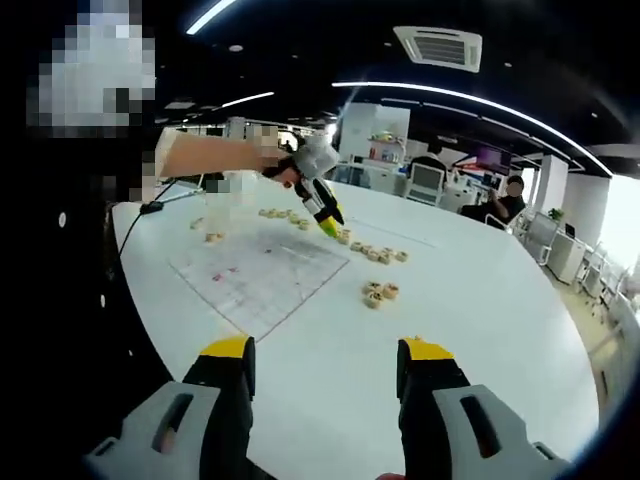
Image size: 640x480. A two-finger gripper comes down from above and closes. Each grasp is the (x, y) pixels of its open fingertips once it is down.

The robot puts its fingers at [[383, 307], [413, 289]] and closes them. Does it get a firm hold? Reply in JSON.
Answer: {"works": false, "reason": "slips"}

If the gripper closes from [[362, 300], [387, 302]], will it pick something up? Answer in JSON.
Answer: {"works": true}

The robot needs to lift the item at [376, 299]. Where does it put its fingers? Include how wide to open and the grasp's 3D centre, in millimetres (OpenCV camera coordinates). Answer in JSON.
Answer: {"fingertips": [[359, 283], [392, 307]], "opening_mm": 70, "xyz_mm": [74, 82, 309]}

